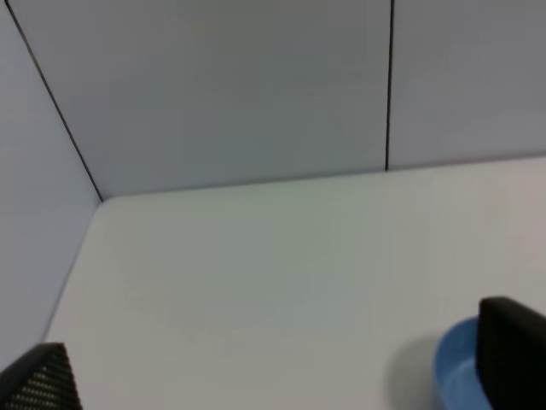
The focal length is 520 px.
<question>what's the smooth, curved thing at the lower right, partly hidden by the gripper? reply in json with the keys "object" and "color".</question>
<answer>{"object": "round item, possibly a bowl or cup", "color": "blue"}</answer>
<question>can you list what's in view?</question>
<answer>a pale tabletop, grey wall panels with dark seams, a round blue item, and two dark gripper fingers.</answer>
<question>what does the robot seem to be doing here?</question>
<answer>reaching for or gripping something round</answer>
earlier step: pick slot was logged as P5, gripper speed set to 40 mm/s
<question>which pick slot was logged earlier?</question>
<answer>slot P5</answer>
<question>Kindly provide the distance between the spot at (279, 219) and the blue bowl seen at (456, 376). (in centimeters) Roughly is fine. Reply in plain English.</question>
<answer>The straight-line distance between the spot at (279, 219) and the blue bowl seen at (456, 376) is 29 cm.</answer>
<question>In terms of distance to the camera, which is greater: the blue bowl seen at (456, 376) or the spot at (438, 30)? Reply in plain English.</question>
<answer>Of the pair the blue bowl seen at (456, 376) and the spot at (438, 30), the one farther out is the spot at (438, 30).</answer>
